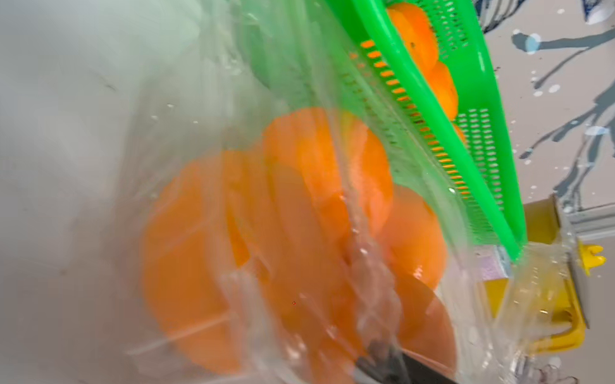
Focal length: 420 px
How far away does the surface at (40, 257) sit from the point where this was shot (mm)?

137

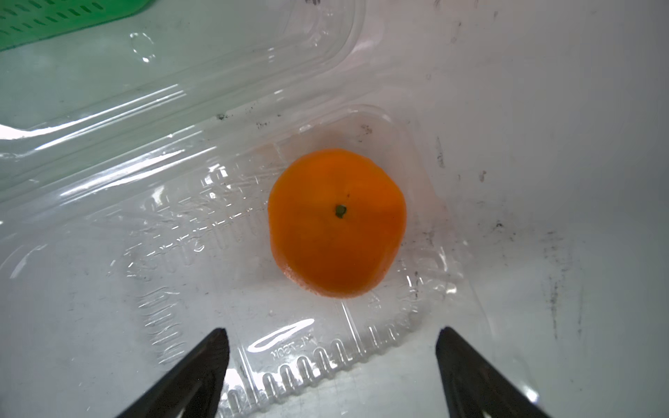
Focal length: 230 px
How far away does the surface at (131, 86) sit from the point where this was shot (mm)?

167

